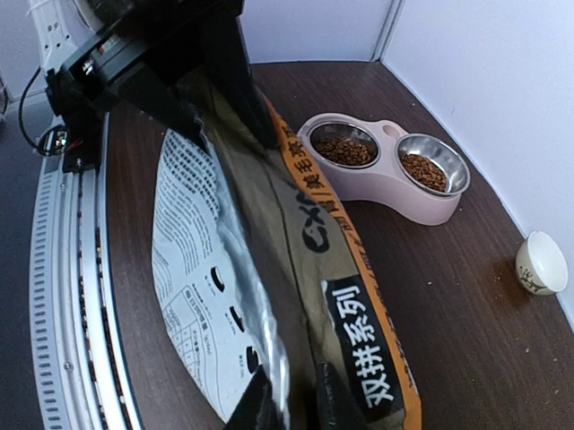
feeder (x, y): <395, 199>
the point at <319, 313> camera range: 10.3 cm
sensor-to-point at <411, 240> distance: 44.2 cm
